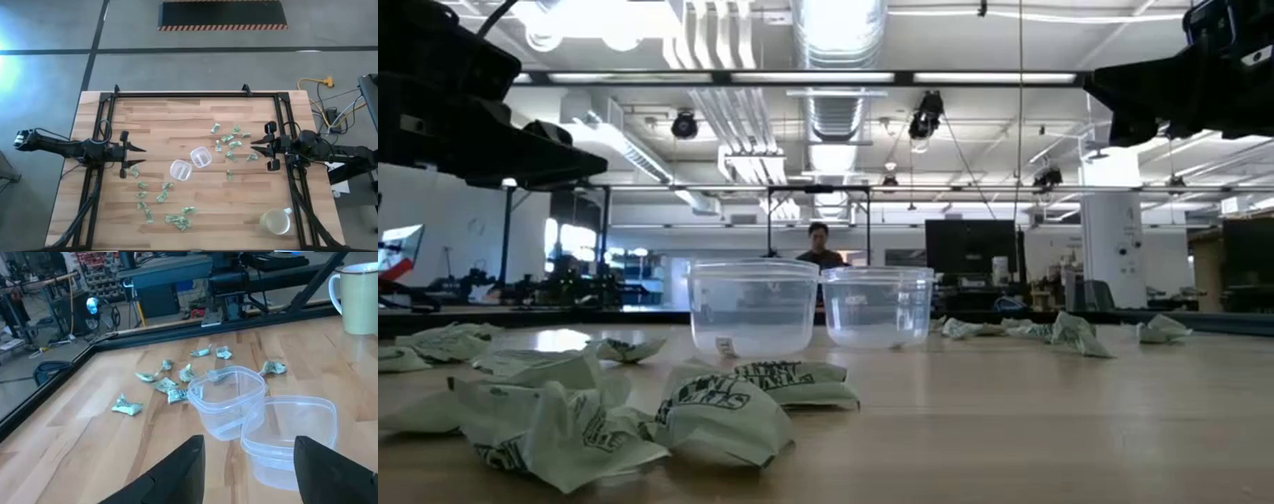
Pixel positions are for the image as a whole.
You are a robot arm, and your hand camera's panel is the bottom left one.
> How far ahead along the tool axis is the yellowish-white mug at (364, 297) from the TCP?
~36.3 cm
> Gripper-to-yellowish-white mug at (364, 297) alignment offset, please.
19.8 cm to the right and 4.6 cm up
